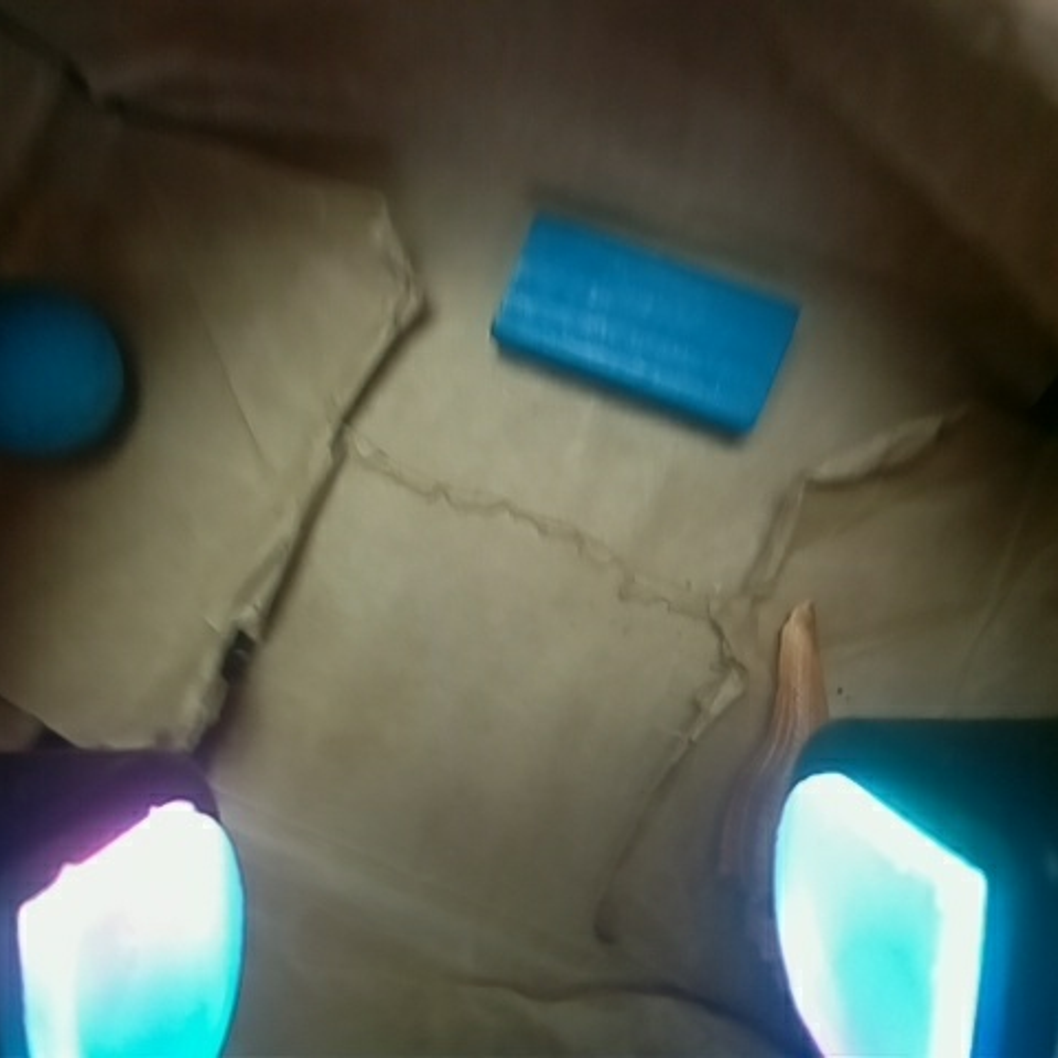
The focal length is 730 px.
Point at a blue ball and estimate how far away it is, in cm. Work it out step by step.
Position in the image: (31, 369)
Edges: (14, 458), (48, 287)
Size in the image = sqrt((48 - 14)^2 + (458 - 287)^2) = 174 px
Physical size: about 4.3 cm
Distance = focal length * physical size / size in the image = 730 * 4.3 / 174 = 18.0 cm
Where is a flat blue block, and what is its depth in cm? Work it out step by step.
Position in the image: (644, 318)
Edges: (512, 275), (777, 376)
Size in the image = sqrt((777 - 512)^2 + (376 - 275)^2) = 284 px
Physical size: about 6.3 cm
Distance = focal length * physical size / size in the image = 730 * 6.3 / 284 = 16.2 cm
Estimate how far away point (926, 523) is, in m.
0.162
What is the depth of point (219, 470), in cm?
18.0
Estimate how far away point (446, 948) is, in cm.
17.4
